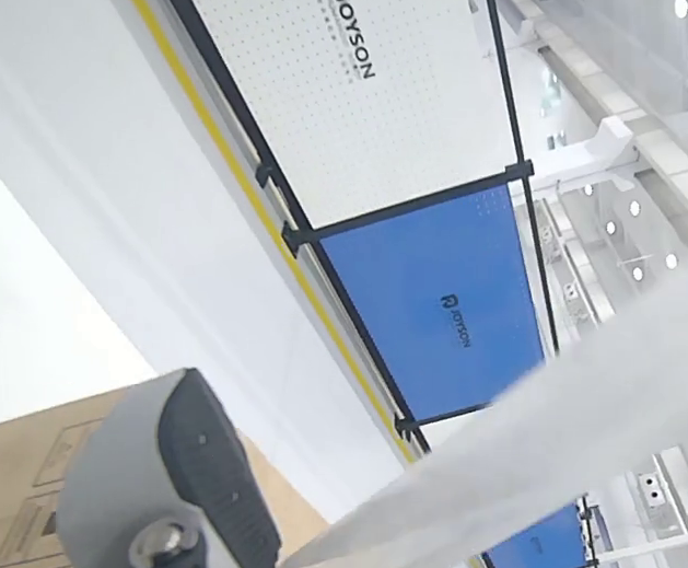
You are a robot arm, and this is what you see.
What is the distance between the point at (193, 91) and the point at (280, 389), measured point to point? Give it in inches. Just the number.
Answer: 46.6
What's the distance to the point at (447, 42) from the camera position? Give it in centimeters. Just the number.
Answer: 205.6
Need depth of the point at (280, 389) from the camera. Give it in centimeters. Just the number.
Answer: 208.4
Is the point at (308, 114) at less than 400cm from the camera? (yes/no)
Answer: yes
